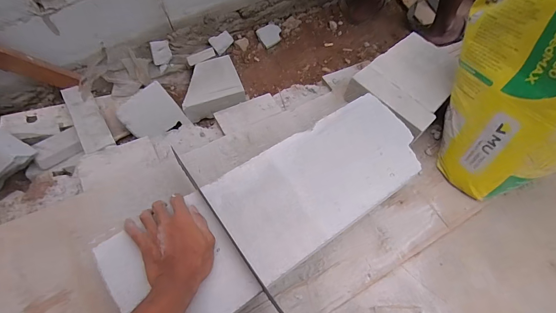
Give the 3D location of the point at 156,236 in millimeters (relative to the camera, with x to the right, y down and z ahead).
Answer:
(-172, 113, 445)

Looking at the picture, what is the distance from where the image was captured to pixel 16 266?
51.2 cm

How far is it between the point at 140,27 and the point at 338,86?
2.038 ft

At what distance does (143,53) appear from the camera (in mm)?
998

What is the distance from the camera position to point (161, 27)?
97.0 cm

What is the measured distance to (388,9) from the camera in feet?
3.796

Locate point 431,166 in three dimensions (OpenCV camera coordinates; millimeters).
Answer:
(328, 22, 670)

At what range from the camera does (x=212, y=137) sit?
69.6 centimetres

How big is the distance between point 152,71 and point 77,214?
0.579 meters

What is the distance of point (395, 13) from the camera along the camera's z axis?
114.3 centimetres

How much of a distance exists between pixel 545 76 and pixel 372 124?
27.2 centimetres

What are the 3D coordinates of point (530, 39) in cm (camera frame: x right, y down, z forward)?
(39.9, -18.5, 49.5)

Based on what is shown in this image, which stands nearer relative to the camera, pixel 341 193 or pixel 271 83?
pixel 341 193

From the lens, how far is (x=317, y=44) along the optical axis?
42.82 inches

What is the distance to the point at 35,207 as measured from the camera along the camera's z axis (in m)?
0.586

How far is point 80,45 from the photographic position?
87.6 centimetres

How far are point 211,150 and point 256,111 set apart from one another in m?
0.143

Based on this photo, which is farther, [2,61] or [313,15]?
[313,15]

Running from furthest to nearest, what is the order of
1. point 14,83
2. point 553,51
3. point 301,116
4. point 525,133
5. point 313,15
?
point 313,15 > point 14,83 > point 301,116 > point 525,133 > point 553,51

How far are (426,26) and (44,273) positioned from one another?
1.244 meters

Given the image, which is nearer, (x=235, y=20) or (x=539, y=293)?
(x=539, y=293)

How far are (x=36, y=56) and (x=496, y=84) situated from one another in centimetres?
106.6

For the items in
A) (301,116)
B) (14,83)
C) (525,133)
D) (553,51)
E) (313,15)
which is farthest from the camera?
(313,15)
